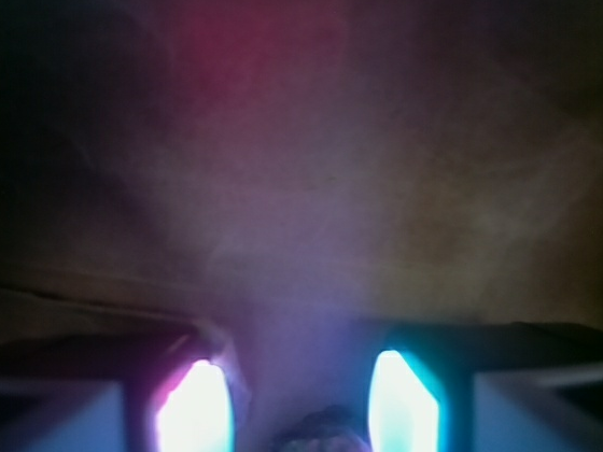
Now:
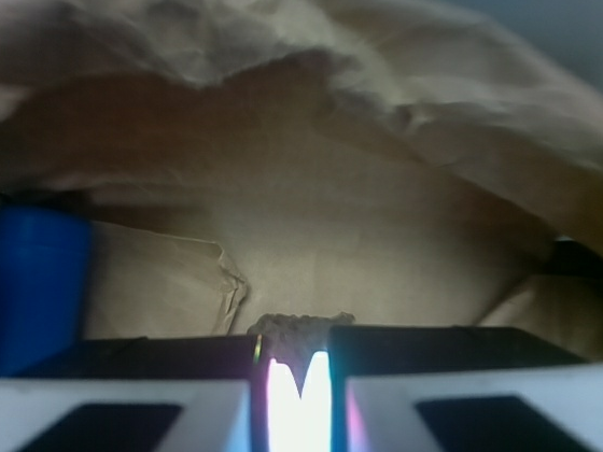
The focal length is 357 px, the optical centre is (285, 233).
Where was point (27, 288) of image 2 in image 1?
out of view
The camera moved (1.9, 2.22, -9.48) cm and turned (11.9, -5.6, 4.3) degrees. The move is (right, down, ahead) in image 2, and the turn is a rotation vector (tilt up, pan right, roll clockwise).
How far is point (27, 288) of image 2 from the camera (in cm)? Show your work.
Same point in image 1: out of view, so can't triangulate
Estimated depth: about 11.8 cm
